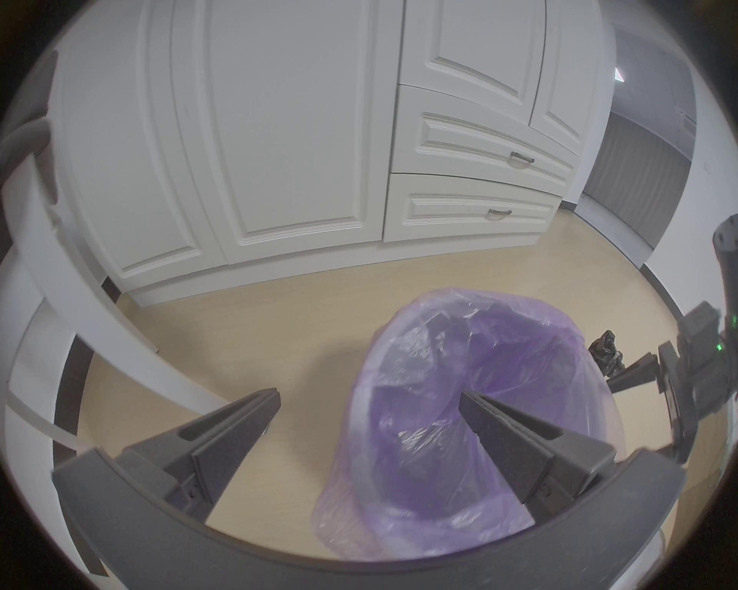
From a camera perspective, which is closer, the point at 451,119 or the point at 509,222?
the point at 451,119

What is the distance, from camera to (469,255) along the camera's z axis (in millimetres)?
651

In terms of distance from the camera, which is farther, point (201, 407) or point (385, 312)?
point (385, 312)

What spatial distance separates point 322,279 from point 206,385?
0.38m

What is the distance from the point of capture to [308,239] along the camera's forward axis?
0.46 metres

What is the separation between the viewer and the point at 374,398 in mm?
123

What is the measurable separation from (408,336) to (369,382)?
0.147ft

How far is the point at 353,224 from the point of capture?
1.532ft

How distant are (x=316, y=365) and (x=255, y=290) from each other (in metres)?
0.28

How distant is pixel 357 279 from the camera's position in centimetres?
54.2

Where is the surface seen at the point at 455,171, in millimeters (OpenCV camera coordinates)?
(212, -302, 415)

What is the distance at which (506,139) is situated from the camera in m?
0.36

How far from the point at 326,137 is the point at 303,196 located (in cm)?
12.7

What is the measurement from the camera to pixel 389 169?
388 mm

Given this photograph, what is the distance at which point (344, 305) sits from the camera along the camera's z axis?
479mm

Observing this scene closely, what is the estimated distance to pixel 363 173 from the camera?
0.38 m

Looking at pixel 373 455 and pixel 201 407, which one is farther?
pixel 201 407

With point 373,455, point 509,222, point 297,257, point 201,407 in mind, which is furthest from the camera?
point 509,222

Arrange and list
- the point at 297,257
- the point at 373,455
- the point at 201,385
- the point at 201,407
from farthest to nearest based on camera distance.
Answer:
the point at 297,257 > the point at 201,385 > the point at 201,407 > the point at 373,455

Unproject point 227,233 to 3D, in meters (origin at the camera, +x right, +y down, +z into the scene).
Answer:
(-0.316, -0.138, 0.377)

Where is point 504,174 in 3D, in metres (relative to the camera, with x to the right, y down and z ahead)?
(0.383, -0.340, 0.442)

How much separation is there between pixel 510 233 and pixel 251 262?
88.2cm

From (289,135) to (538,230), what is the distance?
96.1 cm
